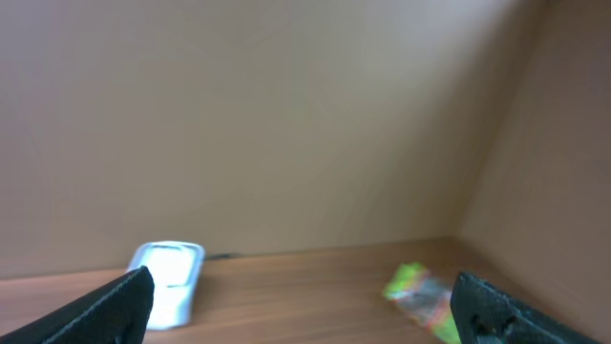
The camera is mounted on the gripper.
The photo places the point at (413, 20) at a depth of 23.3in.
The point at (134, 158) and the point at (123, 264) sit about 9.0in from each other.
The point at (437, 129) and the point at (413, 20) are 10.1in apart.
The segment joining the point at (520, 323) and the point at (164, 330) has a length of 22.2in.
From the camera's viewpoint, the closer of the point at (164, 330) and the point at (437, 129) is the point at (164, 330).
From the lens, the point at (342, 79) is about 23.4in away.
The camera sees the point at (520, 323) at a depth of 2.6in.
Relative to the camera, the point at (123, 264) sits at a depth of 23.9in.
